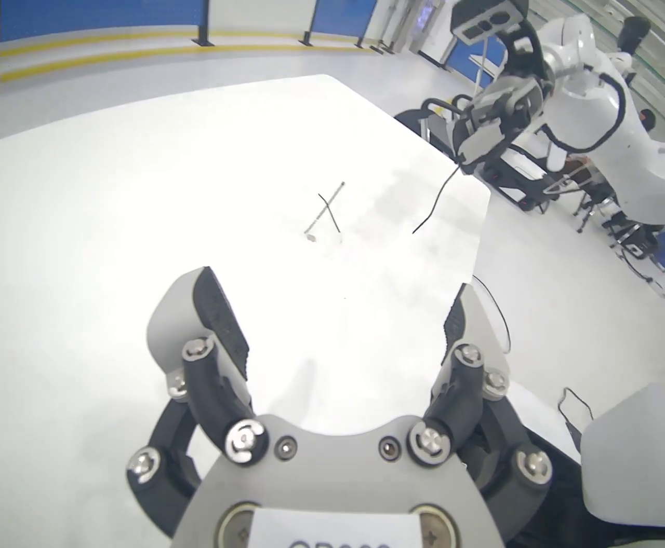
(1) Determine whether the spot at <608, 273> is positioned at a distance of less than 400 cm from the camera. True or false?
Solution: True.
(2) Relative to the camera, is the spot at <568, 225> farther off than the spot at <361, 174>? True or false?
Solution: True.
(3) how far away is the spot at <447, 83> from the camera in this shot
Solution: Around 351 cm.
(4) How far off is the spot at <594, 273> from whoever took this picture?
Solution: Around 210 cm.
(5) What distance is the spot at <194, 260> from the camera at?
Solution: Around 25 cm.
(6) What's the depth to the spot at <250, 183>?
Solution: Around 34 cm.
